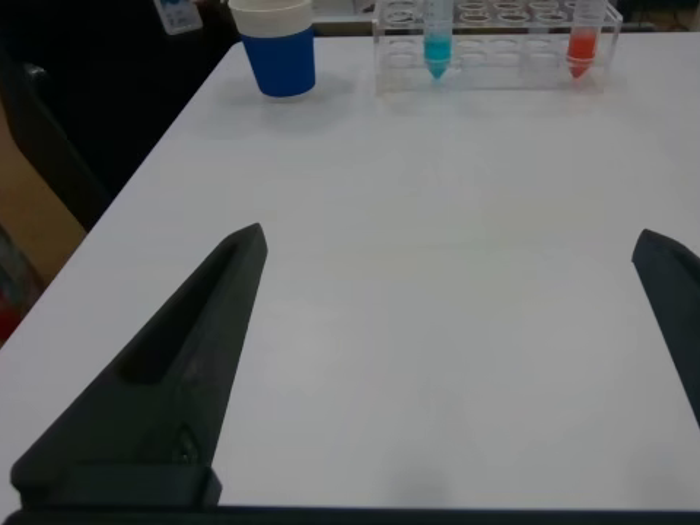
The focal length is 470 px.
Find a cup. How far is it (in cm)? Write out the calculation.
Location: (286, 66)
Endpoints: (245, 49), (313, 46)
Size in pixels = √((313 - 245)² + (49 - 46)²) = 68 px
Real size ≈ 6.4 cm
Depth = focal length · real size / size in pixels = 470 · 6.4 / 68 = 44.2 cm
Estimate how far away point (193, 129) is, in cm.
44.4
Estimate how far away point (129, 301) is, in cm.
29.4
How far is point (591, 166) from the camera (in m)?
0.39
